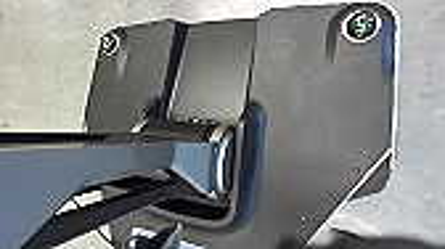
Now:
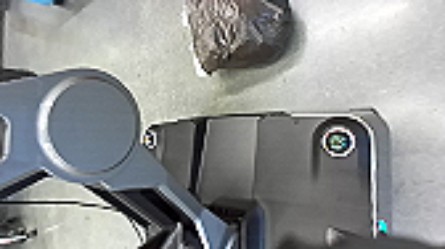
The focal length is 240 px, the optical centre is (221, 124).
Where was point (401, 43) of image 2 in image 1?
out of view
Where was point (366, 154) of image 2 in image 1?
[392, 37]
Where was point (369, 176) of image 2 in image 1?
[393, 59]
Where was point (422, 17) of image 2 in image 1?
out of view
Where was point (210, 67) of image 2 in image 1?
out of view
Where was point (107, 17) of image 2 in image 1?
out of view
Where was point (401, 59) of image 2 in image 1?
out of view
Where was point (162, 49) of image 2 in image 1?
out of view
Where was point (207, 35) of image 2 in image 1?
out of view
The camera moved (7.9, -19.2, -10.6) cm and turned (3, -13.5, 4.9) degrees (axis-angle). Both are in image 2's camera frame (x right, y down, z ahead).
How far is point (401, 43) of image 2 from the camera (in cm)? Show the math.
Match in image 1: out of view, so can't triangulate
Depth by eye ≈ 62.0 cm
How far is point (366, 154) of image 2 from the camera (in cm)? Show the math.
Match in image 1: (392, 37)
Lens distortion: small
Without the rotation = (392, 37) rotated by (-3, 13.5, -4.9) degrees = (481, 13)
Disparity in y = 13 − 154 = -141 px
Pixels from centre = 13 − 124 = -111 px
Depth = (focal length × move down − pixels from centre × move ahead) / disparity = (240 × (-19.2) − (-111) × (-10.6)) / (-141) = (-4608 − 1176.6) / (-141) = -5784.6 / (-141) = 41.0 cm
